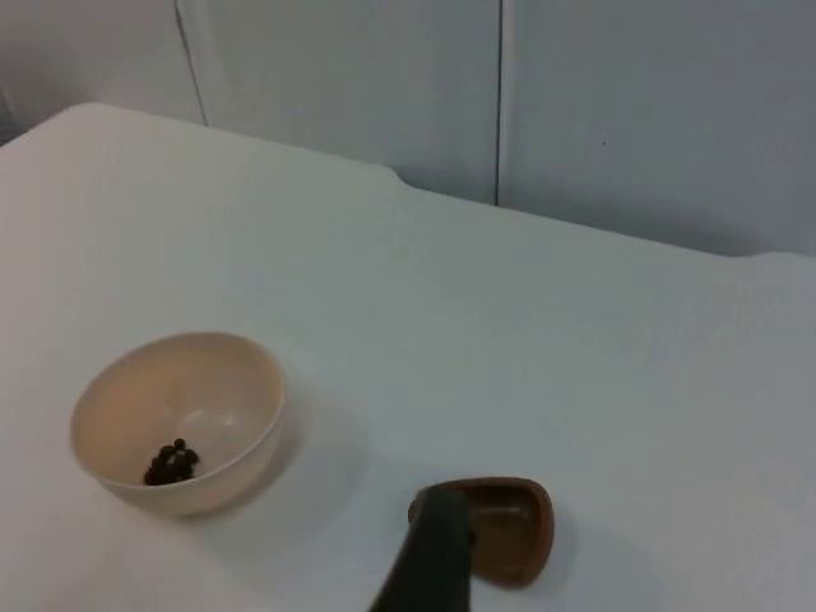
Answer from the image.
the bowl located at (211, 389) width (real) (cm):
14
